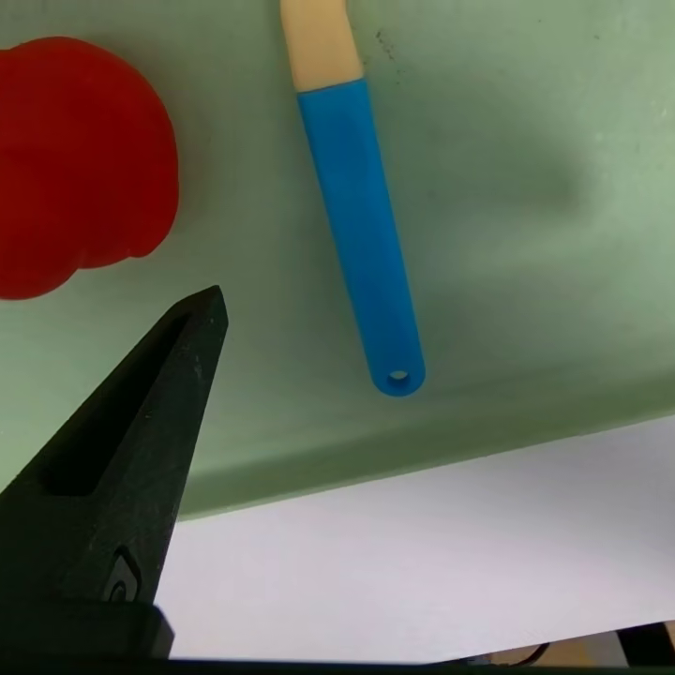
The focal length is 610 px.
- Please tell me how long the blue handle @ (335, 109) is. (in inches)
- 3.0 in
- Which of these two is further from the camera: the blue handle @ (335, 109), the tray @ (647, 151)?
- the tray
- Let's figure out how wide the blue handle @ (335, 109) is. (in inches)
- 0.5 in
